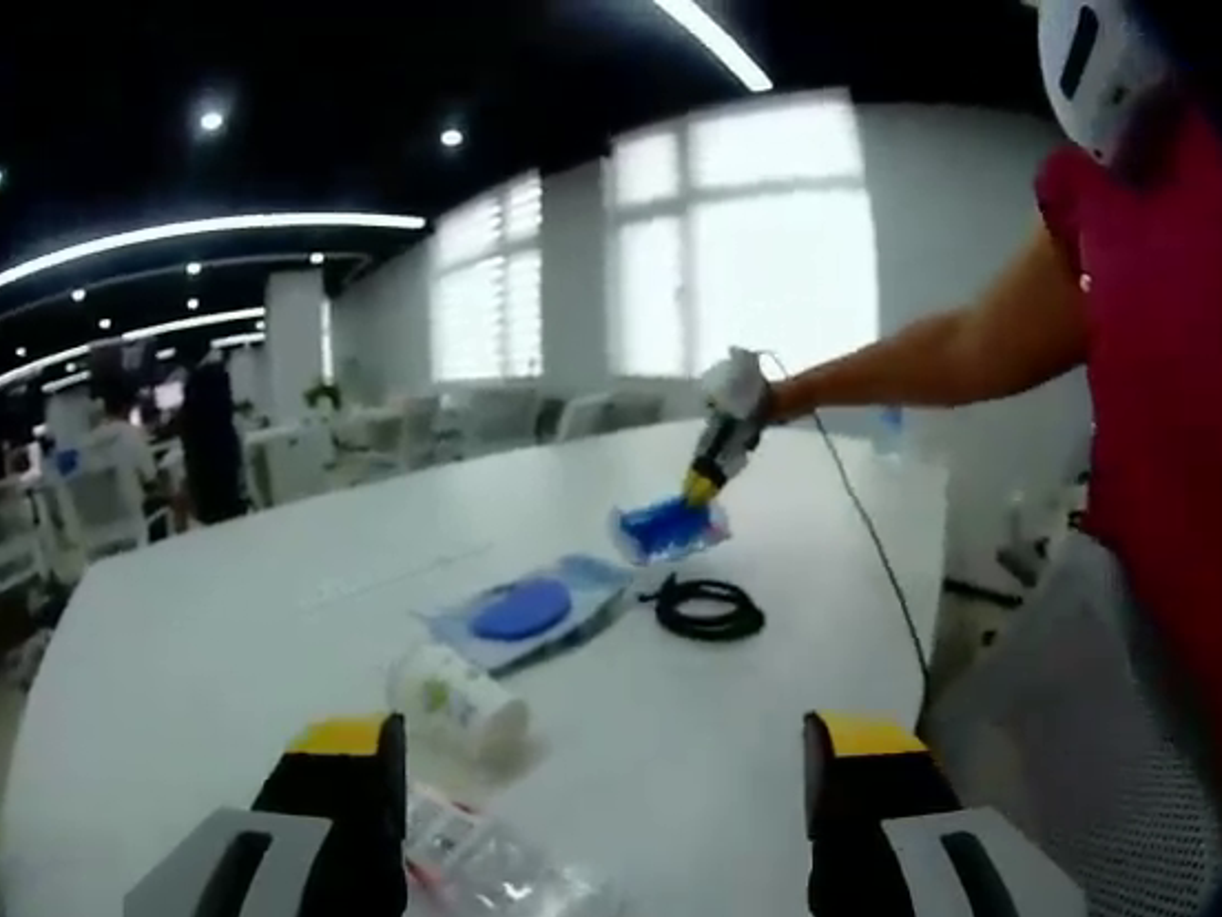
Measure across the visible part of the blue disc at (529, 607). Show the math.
Actual size ~ 10.6 cm
Opposite edges: (469, 628), (568, 595)
Size in the image = sqrt((568 - 469)**2 + (628 - 595)**2) = 104 px
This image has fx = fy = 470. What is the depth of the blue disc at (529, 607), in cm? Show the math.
Depth = focal length * actual size / size in the image = 470 * 10.6 / 104 = 47.9 cm
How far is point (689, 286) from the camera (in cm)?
251.0
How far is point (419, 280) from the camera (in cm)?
422.4
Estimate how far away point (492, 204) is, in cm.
334.4
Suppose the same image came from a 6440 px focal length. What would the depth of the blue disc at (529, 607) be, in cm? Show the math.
Depth = focal length * actual size / size in the image = 6440 * 10.6 / 104 = 656.4 cm
